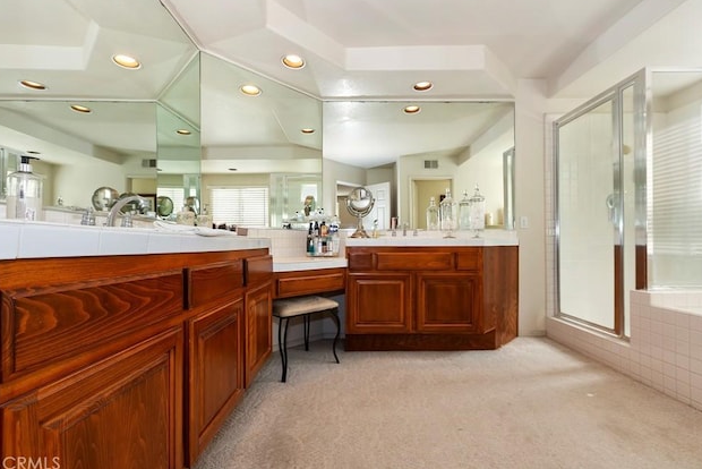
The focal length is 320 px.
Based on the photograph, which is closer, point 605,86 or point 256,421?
point 256,421

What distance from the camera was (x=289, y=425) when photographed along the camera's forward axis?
4.62ft

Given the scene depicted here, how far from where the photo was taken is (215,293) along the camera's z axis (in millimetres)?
1160

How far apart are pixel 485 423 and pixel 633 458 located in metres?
0.51

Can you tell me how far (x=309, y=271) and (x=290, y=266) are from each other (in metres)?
0.16

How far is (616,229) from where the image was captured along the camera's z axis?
2239 mm

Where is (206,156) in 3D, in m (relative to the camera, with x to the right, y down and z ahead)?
(-0.97, -0.52, 2.14)

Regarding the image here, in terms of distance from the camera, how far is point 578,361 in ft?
7.01

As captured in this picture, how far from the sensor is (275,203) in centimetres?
246

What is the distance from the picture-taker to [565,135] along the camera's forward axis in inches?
107

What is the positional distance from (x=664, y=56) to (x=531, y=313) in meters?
2.06

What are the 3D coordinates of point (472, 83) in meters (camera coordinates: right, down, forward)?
(0.95, -1.19, 2.48)

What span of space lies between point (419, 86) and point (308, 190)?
1.22 m

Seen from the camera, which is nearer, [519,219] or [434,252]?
[434,252]

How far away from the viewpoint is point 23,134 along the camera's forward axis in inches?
43.8

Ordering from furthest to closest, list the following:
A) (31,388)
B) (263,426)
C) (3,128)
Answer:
(263,426) → (3,128) → (31,388)

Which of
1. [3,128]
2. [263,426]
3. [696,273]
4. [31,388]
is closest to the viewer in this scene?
[31,388]

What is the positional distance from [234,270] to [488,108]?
2561 mm

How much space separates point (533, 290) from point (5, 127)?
3.31 metres

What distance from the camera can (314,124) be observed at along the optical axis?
2.65 metres

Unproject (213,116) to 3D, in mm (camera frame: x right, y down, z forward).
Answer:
(-935, -806, 2156)

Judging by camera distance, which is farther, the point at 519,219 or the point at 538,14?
the point at 519,219

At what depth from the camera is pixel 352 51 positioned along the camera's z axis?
88.8 inches
